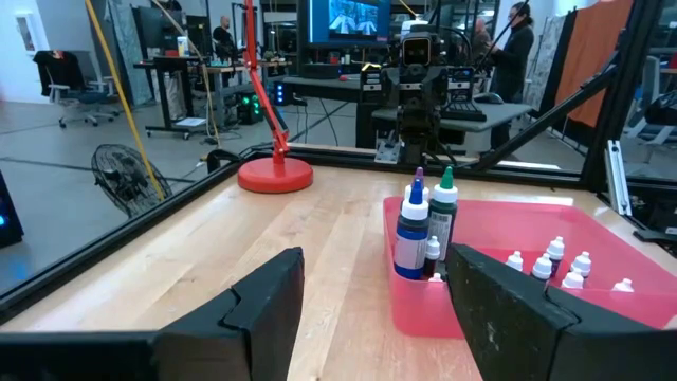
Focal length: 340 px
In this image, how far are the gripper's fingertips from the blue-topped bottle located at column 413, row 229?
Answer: 26.2 cm
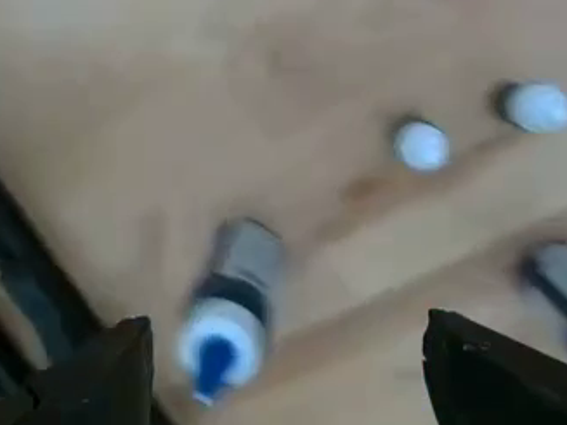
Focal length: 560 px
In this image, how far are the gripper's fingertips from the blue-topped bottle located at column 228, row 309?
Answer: 10.5 cm
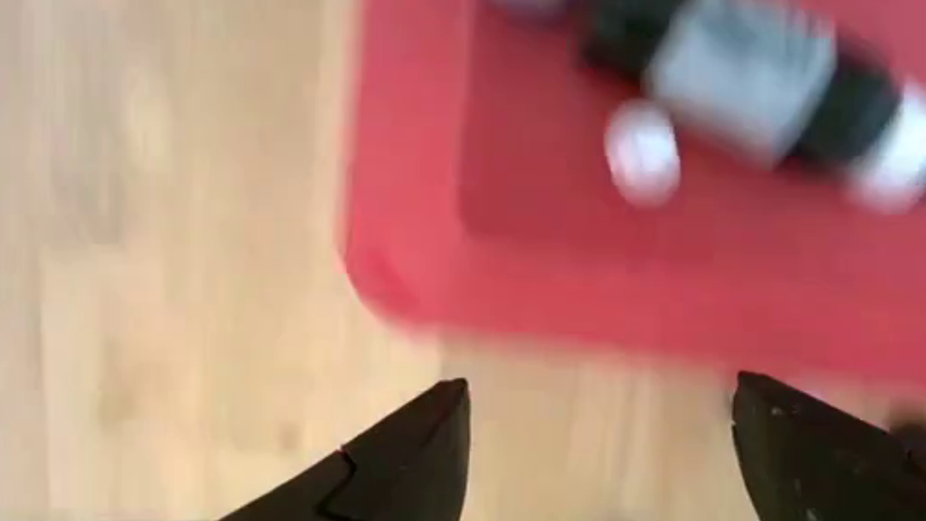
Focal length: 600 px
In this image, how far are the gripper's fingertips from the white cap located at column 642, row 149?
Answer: 7.2 cm
